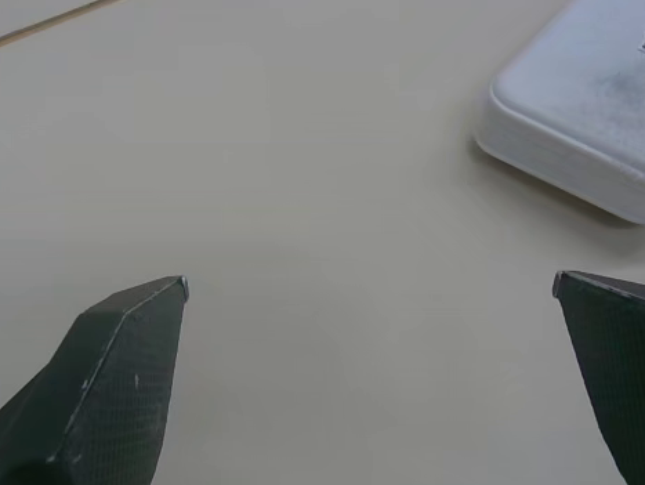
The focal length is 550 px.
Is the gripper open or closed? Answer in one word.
Open
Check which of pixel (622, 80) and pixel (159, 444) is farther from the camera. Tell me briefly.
That would be pixel (622, 80).
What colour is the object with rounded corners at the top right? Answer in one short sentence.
It is white or very light grey.
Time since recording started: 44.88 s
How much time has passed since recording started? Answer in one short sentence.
44.88 s have passed since recording started.
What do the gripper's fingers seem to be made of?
Ridged plastic, possibly 3D printed
